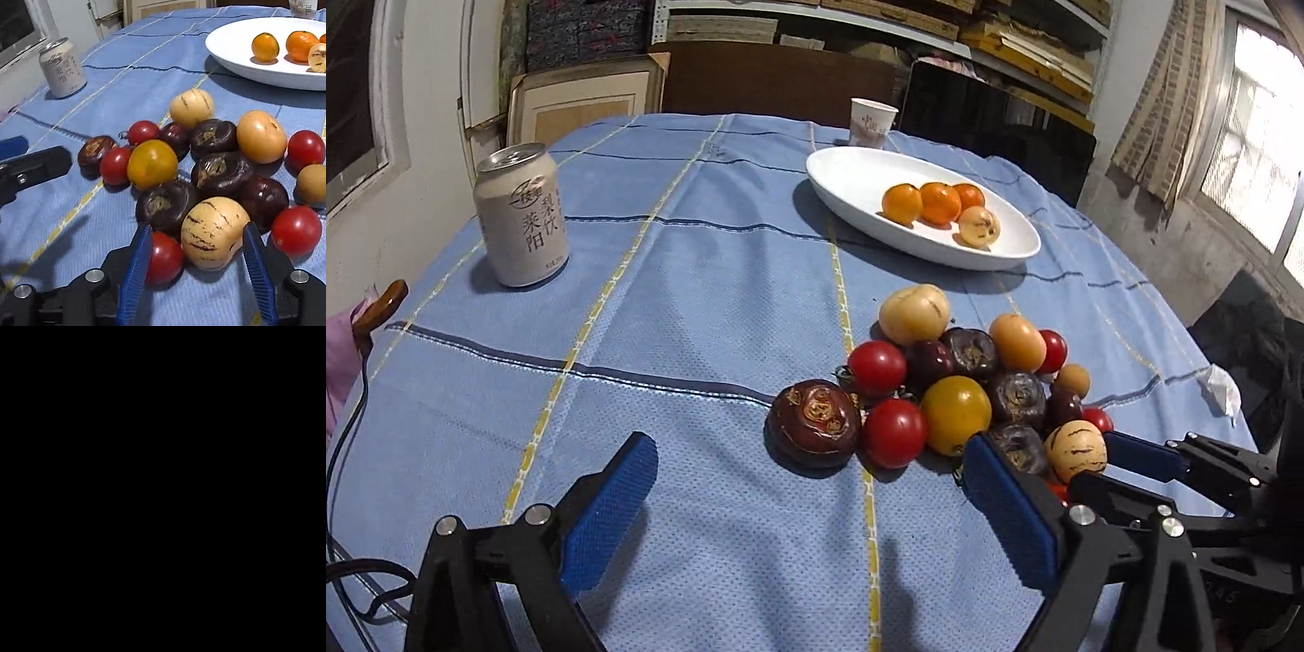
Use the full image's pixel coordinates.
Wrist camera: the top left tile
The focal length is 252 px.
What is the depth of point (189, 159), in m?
0.209
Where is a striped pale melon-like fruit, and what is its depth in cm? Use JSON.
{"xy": [214, 233], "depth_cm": 11.9}
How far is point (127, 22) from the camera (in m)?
1.425
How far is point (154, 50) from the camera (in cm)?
42.5
